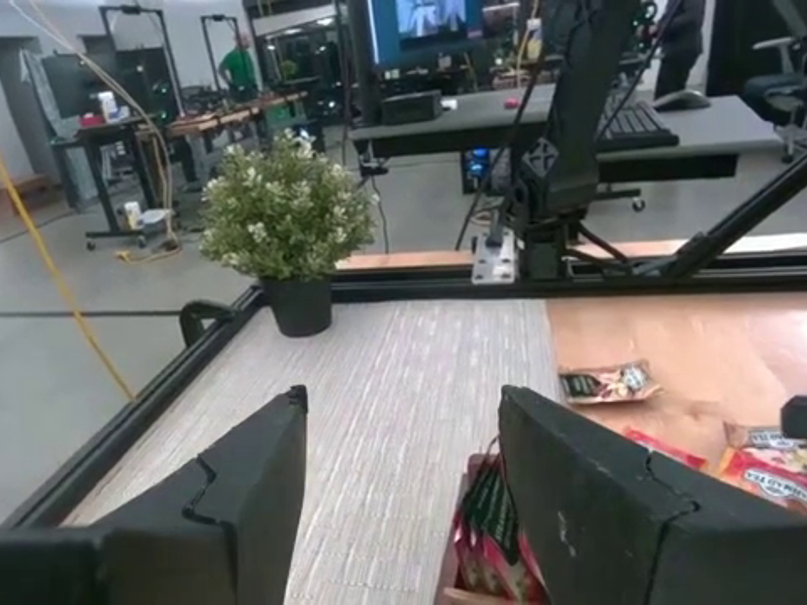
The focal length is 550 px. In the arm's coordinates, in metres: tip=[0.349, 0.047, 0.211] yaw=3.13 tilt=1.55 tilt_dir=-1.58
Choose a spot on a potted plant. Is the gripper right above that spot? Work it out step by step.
Potted plant: at (288, 219)
Spot straight below the gripper: below the image
Error right in the image ~ -0.074 m
Error up in the image ~ 0.432 m
Image right, in the arm's axes = (cos(yaw), sin(yaw)) = (cos(3.13), sin(3.13)) = (-1.000, 0.012)
Image up, in the arm's axes = (-sin(yaw), cos(yaw)) = (-0.012, -1.000)
Move = error right * image right + error up * image up = -0.074 * (-1.000, 0.012) + 0.432 * (-0.012, -1.000) = (0.069, -0.433) m
Target = tip + move = (0.349, 0.047) + (0.069, -0.433) = (0.418, -0.386) m
Length of the move = sqrt(0.069**2 + (-0.433)**2) = 0.438 m
Lined up (within 0.02 m)? 0.438 >= 0.02, so no
